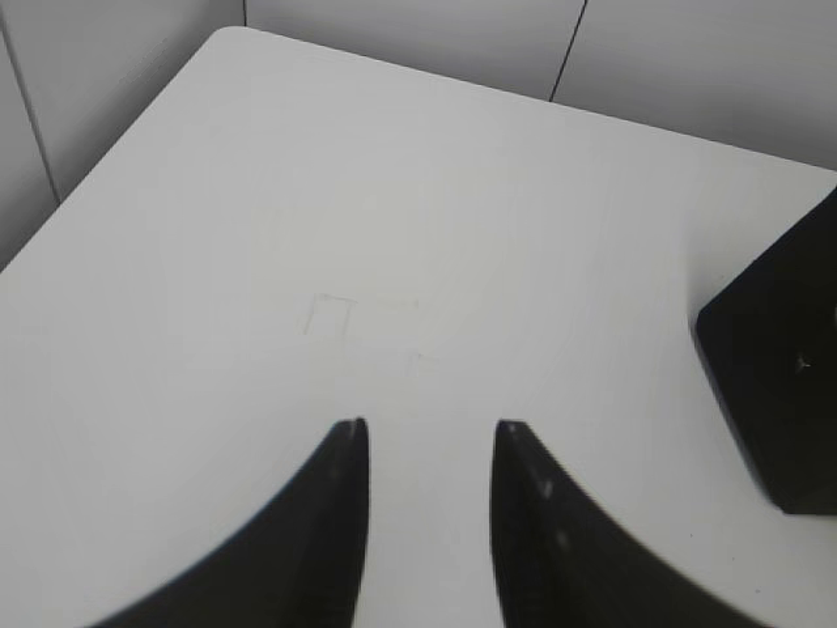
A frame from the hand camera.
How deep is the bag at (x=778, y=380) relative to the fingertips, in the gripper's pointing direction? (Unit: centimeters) 23.3
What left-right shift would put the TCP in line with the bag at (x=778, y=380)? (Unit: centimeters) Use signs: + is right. +20.2
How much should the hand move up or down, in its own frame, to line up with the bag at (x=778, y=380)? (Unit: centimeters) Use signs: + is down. +10.3
